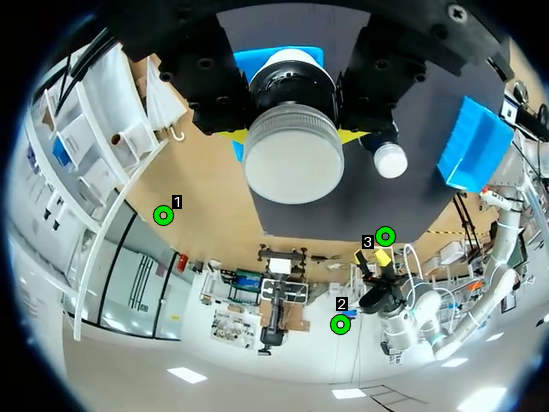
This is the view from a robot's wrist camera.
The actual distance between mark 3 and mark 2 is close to 12.3 ft.
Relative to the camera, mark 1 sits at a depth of 7.9 ft.
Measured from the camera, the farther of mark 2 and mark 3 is mark 2.
